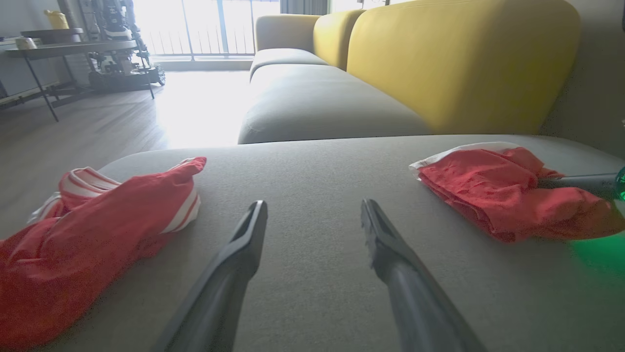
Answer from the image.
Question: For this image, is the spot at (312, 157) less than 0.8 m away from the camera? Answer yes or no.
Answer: yes

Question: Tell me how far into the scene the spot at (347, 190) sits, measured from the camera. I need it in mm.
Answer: about 314 mm

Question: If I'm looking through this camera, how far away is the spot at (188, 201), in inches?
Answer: about 9.9 in

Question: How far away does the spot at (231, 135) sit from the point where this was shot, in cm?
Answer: about 150.8 cm

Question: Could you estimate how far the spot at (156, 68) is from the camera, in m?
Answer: about 2.494 m

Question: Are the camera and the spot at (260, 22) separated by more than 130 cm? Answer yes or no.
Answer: yes

